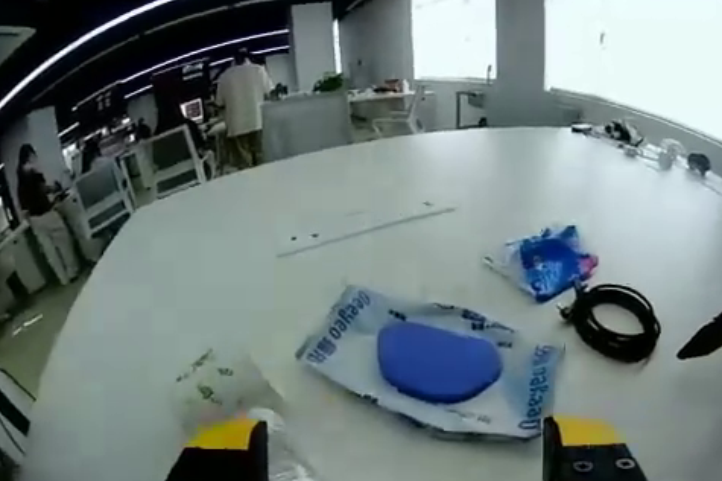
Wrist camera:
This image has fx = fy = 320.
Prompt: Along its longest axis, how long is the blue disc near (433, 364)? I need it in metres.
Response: 0.101 metres

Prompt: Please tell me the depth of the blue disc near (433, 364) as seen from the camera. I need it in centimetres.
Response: 25.5 centimetres

